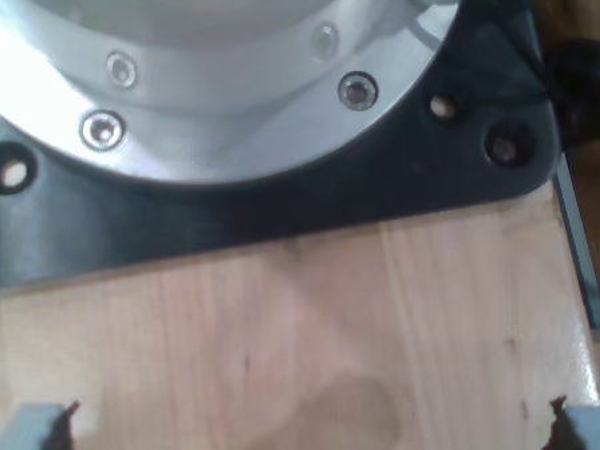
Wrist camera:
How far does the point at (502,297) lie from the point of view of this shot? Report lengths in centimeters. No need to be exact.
19cm
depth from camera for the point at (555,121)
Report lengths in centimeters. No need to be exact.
19cm
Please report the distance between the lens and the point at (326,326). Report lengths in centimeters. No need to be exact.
18cm
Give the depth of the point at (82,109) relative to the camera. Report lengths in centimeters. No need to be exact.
16cm
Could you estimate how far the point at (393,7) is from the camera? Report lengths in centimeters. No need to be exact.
13cm
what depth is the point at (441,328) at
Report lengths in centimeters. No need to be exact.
18cm
